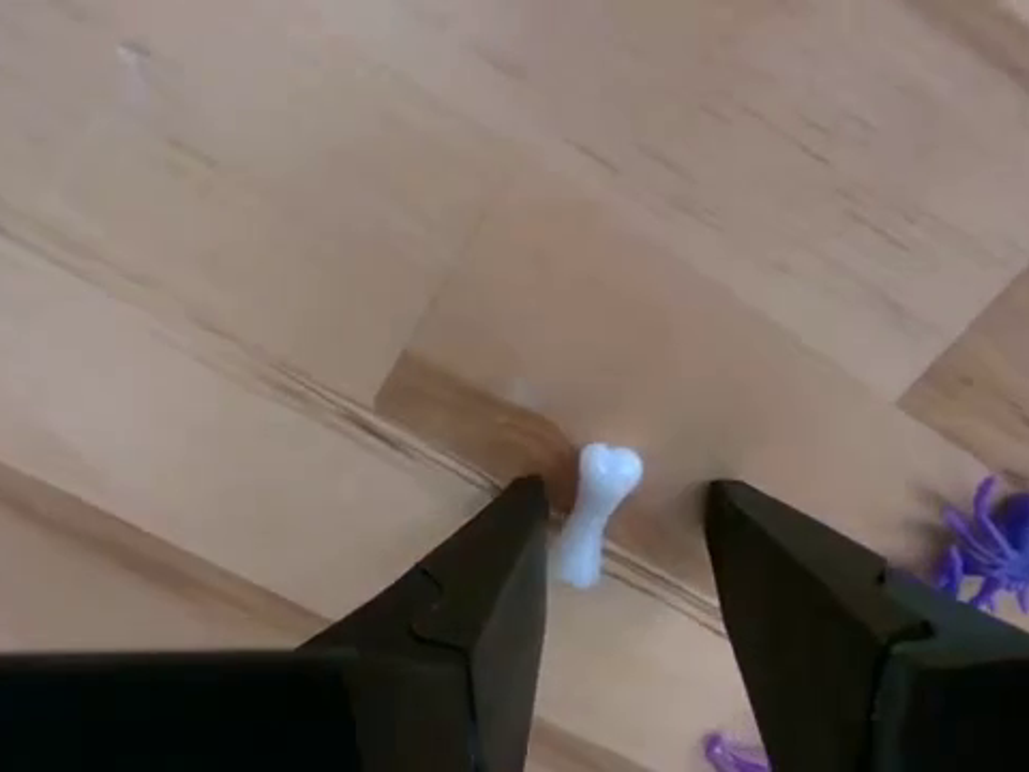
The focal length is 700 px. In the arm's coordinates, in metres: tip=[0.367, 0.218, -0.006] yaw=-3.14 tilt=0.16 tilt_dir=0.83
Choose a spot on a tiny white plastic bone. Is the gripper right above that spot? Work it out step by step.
Tiny white plastic bone: at (612, 464)
Spot straight below the gripper: (641, 503)
Gap right in the picture ≈ -0.005 m
Gap up in the picture ≈ 0.008 m
Picture right, in the arm's axes = (cos(yaw), sin(yaw)) = (cos(-3.14), sin(-3.14)) = (-1.000, -0.002)
Picture up, in the arm's axes = (-sin(yaw), cos(yaw)) = (0.002, -1.000)
Move = gap right · picture right + gap up · picture up = -0.005 · (-1.000, -0.002) + 0.008 · (0.002, -1.000) = (0.005, -0.008) m
New position = tip + move = (0.367, 0.218) + (0.005, -0.008) = (0.372, 0.210) m
Length of the move = √(0.005² + (-0.008)²) = 0.009 m
Lined up (within 0.02 m)? 0.009 < 0.02, so yes
